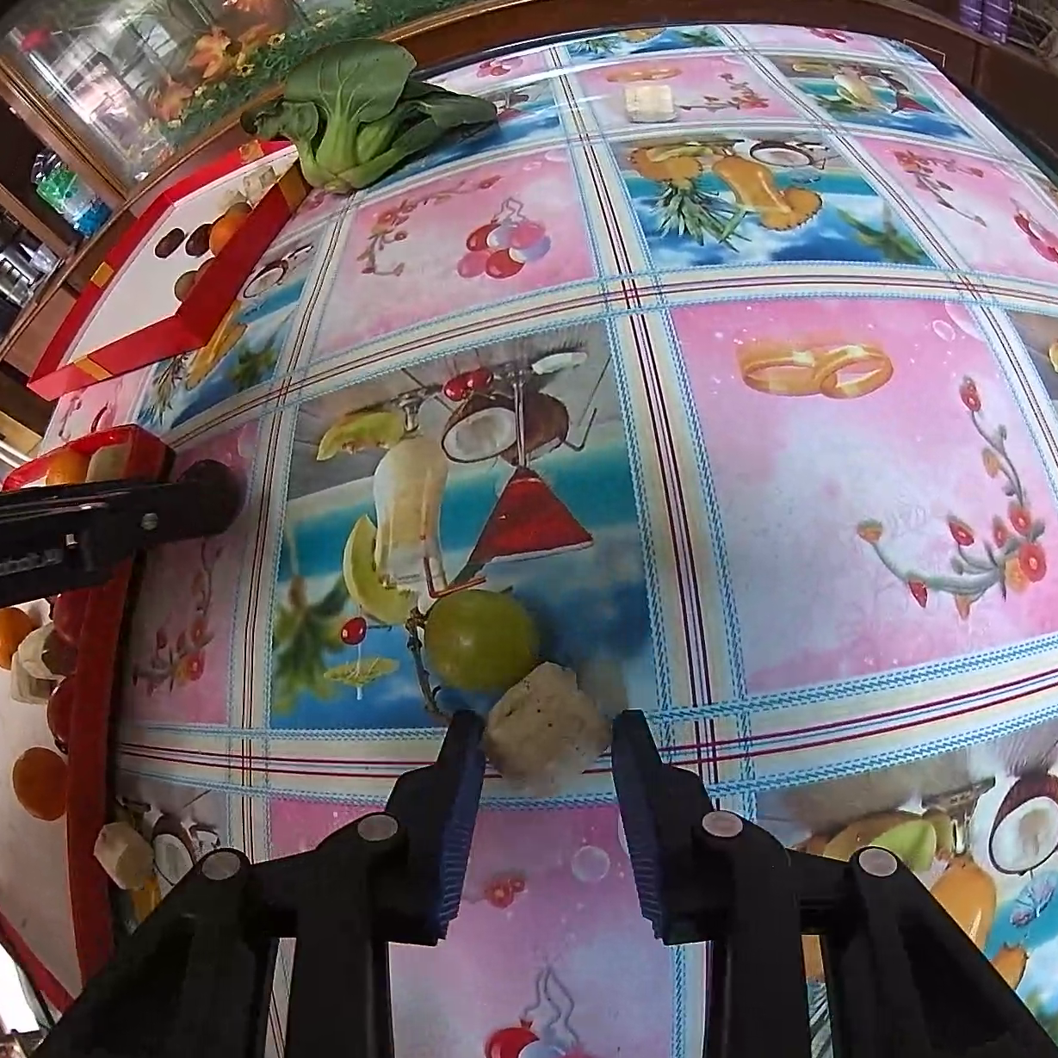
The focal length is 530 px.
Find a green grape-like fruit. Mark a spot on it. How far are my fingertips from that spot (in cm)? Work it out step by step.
Where the fingertips would meet: at (548, 736), depth ≈ 12.9 cm
Green grape-like fruit: at (479, 637), depth ≈ 12.2 cm
Forward = object depth − fingertip depth = 12.2 − 12.9 = -0.7 cm
Right of the fingertips ≈ -1.6 cm
Down from the fingertips ≈ -2.6 cm
Distance = √(forward² + right² + down²) = √((-0.7)² + (-1.6)² + (-2.6)²) = 3.1 cm
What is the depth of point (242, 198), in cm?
27.8
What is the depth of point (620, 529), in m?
0.143
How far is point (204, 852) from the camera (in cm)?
14.7
